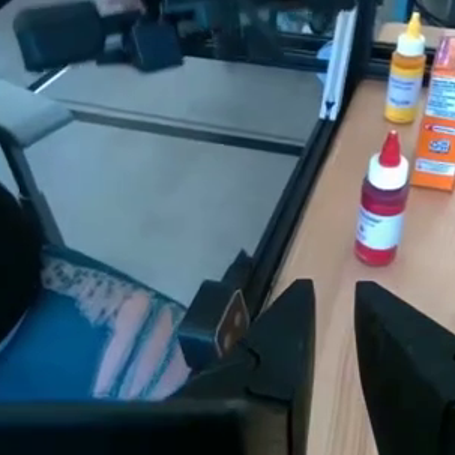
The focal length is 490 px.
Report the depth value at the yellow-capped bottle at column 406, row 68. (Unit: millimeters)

515mm

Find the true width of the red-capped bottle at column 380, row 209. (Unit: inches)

1.3in

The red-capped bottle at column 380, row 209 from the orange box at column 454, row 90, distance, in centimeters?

12.3cm

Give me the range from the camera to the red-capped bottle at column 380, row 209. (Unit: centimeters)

36.1cm

